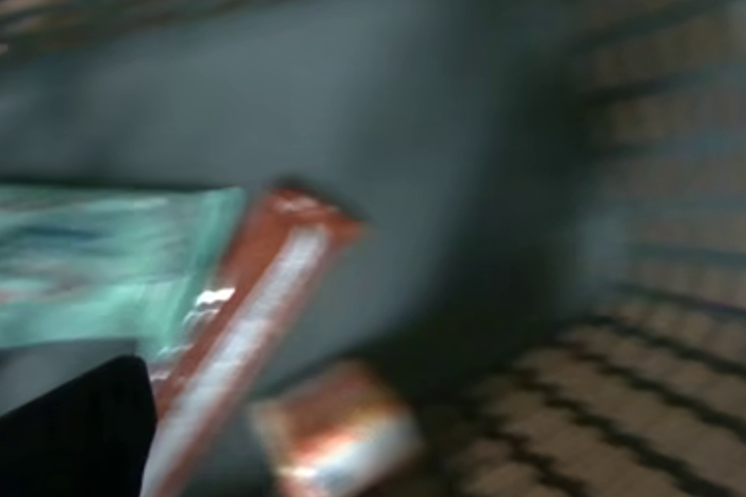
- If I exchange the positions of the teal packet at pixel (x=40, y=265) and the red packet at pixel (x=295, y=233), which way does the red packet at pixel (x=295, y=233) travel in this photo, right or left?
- left
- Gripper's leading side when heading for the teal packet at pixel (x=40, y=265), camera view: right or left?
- left
